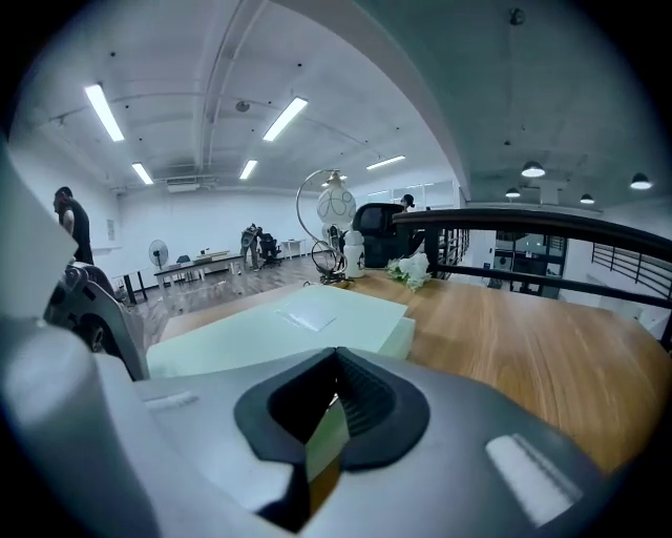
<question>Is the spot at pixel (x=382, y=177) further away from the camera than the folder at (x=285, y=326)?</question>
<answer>yes</answer>
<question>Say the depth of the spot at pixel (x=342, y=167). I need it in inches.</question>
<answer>approximately 208.6 inches</answer>
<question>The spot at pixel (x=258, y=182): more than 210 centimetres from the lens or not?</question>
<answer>yes</answer>
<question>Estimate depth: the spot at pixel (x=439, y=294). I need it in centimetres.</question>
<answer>approximately 40.5 centimetres</answer>
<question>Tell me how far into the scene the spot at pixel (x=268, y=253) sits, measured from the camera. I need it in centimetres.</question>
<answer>approximately 494.4 centimetres</answer>
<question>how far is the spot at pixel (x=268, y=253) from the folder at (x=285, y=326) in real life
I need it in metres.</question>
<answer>approximately 5.237 metres</answer>
